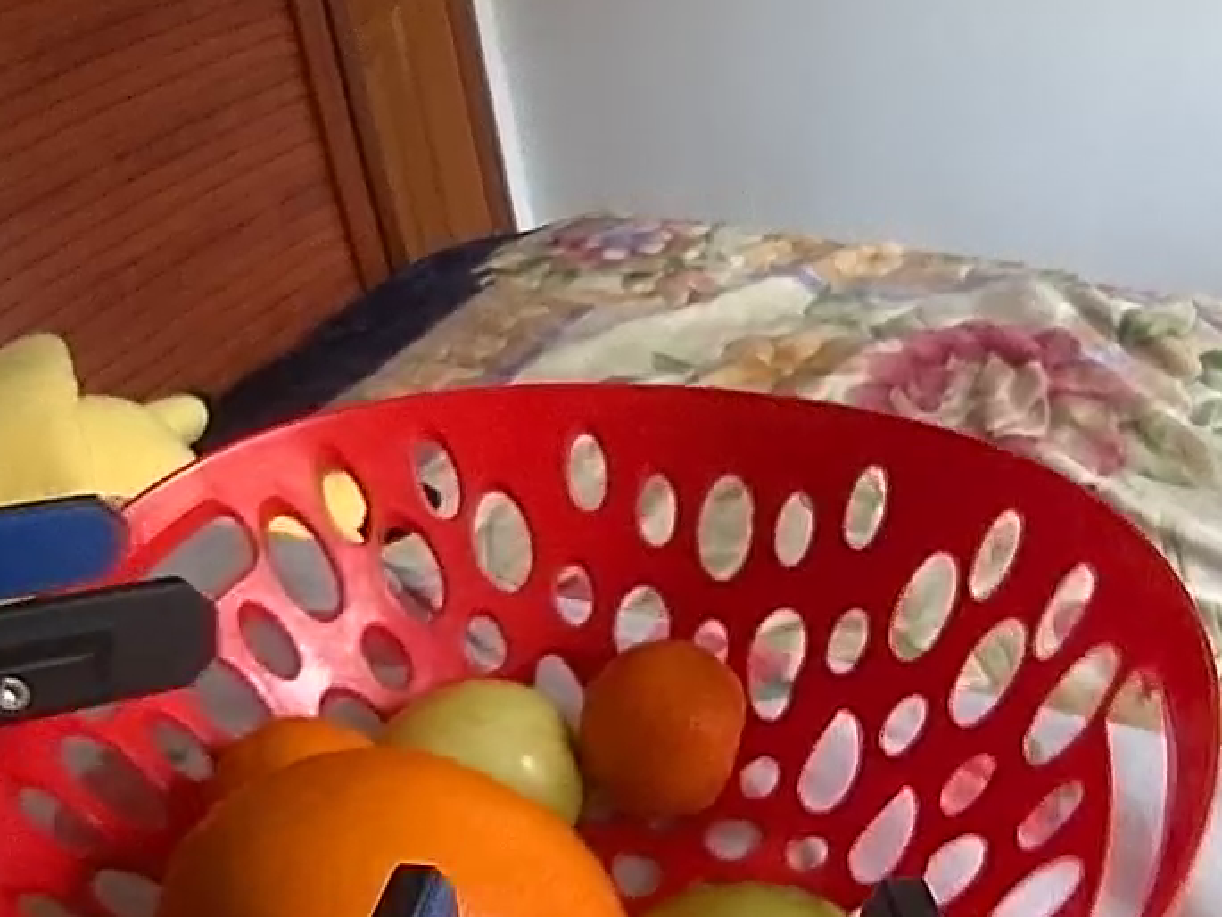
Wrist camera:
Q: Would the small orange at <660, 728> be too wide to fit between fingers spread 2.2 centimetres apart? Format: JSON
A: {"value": true}
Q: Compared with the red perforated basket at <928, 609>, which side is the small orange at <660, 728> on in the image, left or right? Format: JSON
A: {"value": "left"}
